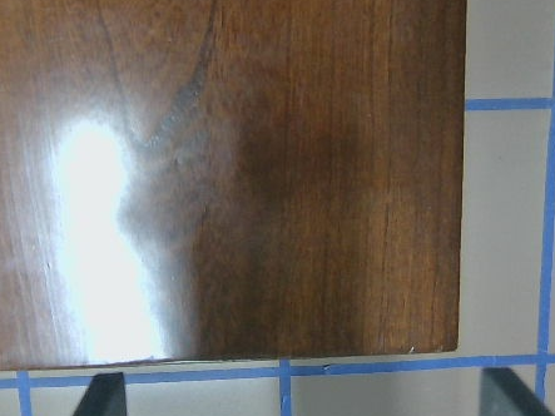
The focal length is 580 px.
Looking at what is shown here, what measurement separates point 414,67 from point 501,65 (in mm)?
257

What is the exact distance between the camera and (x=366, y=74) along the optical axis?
282mm

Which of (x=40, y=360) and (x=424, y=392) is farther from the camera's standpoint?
(x=424, y=392)

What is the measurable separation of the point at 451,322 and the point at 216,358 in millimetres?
125

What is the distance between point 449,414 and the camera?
57.0cm

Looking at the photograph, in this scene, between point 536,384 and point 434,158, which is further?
point 536,384

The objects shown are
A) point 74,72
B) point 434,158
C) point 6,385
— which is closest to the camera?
point 74,72

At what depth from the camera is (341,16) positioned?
27.5 cm

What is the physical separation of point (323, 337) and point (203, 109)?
0.13 meters

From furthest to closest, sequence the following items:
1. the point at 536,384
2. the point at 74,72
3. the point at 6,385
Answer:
1. the point at 536,384
2. the point at 6,385
3. the point at 74,72

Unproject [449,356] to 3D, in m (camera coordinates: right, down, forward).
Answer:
(0.159, 0.138, 0.557)

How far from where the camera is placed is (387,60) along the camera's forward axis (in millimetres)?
281

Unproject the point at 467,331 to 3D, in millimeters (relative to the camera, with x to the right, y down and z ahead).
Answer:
(176, 114, 554)

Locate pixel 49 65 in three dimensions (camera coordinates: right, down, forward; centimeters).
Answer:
(-10.9, -6.8, 27.1)

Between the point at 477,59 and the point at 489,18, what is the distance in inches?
1.38

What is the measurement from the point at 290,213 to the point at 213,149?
1.98 inches

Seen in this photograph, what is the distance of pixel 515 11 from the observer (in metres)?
0.49

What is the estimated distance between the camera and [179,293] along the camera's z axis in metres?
0.30

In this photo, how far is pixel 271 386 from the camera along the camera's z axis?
548 millimetres

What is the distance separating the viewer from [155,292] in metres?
0.30

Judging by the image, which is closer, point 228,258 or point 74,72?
point 74,72

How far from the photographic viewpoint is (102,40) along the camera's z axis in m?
0.27

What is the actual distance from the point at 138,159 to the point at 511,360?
1.430 feet
